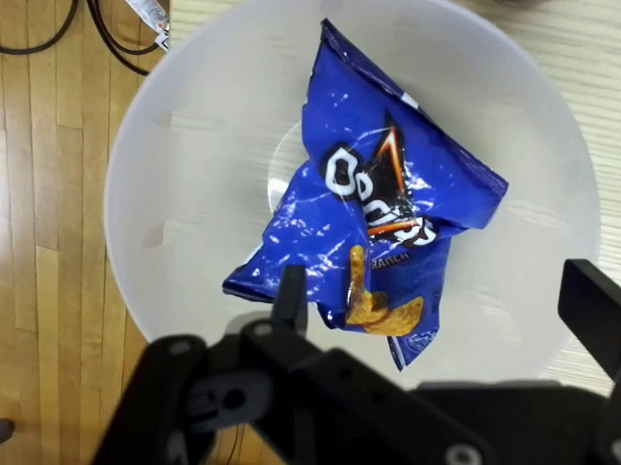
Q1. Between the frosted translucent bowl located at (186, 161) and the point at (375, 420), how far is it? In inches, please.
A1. roughly 6.4 inches

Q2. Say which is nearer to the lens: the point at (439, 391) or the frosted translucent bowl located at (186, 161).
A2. the point at (439, 391)

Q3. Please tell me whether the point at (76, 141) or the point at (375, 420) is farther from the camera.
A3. the point at (76, 141)

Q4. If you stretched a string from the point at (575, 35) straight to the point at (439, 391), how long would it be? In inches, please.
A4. roughly 8.3 inches

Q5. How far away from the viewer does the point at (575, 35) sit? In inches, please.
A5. roughly 8.9 inches

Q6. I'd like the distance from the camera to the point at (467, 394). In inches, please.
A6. roughly 3.7 inches

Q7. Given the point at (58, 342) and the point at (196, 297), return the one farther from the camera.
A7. the point at (58, 342)

